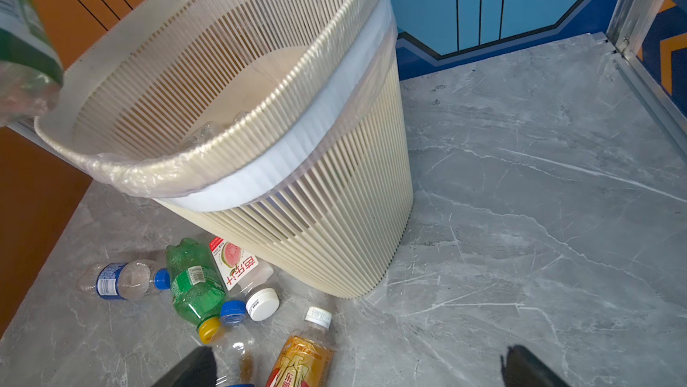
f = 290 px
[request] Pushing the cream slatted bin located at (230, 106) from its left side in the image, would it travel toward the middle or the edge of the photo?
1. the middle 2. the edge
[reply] 1
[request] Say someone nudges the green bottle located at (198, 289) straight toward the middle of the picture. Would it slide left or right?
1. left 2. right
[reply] 2
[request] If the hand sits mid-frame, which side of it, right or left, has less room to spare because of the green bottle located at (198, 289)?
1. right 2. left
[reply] 2
